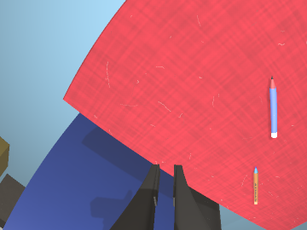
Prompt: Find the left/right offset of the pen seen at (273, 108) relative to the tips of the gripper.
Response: Right by 4.7 in

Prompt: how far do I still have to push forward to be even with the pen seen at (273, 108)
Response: 3.5 in

